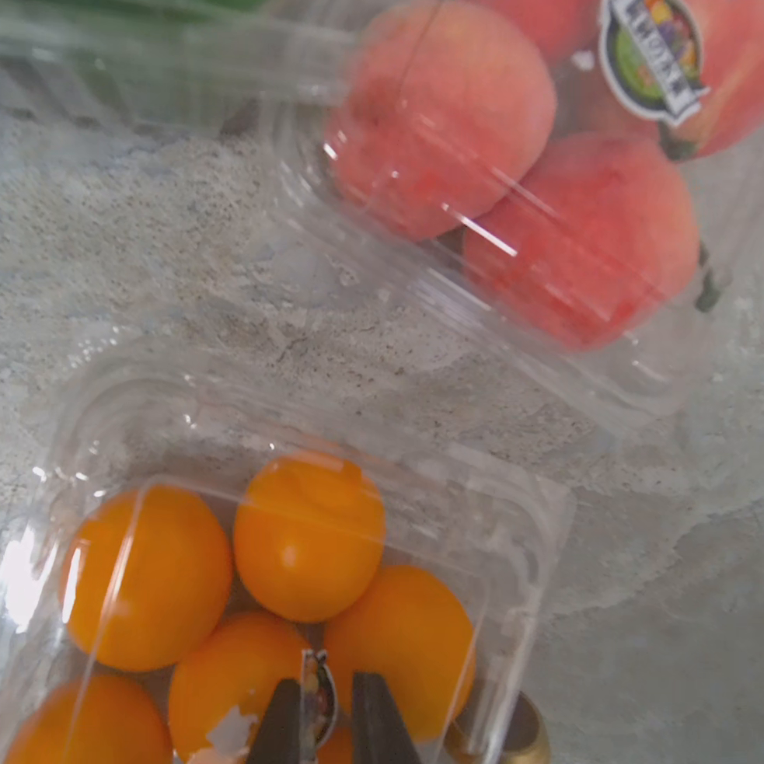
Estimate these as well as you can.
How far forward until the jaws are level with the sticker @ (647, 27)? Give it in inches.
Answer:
Looks like 2.1 in.
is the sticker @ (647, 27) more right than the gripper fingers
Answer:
yes
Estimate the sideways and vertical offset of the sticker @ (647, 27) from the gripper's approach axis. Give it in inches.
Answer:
Move 2.3 in to the right and 4.0 in up.
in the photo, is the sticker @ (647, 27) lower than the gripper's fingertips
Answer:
No.
